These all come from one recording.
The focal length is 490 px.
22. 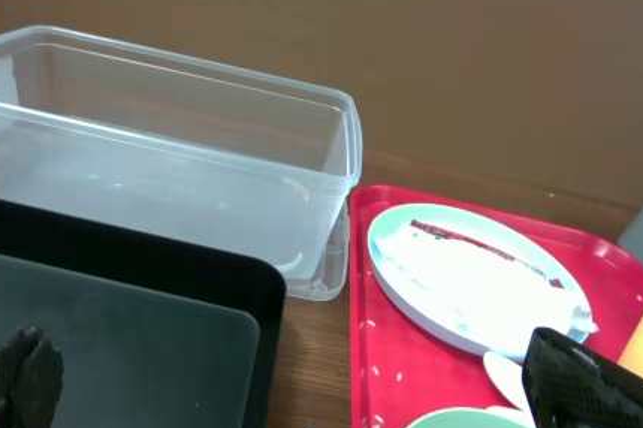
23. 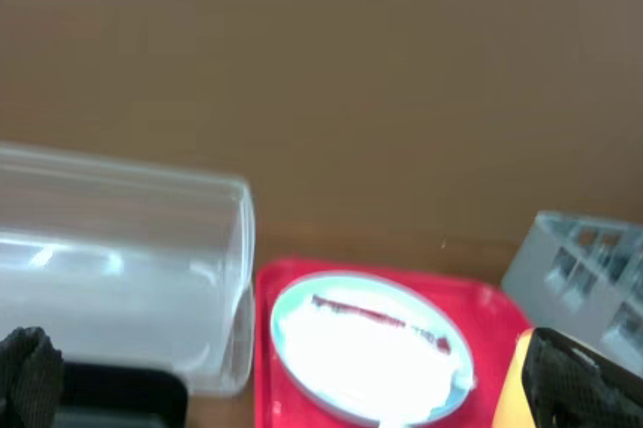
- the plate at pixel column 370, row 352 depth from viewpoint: 45.1 centimetres
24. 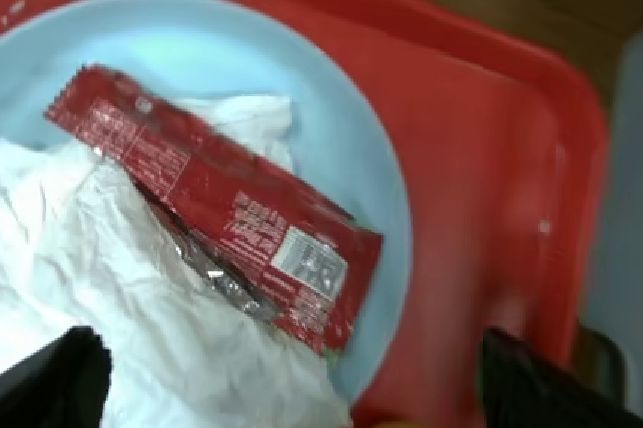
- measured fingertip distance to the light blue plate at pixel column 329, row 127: 12.6 centimetres
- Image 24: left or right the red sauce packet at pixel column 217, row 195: Left
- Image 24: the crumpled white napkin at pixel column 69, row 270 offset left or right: 7.7 centimetres to the left
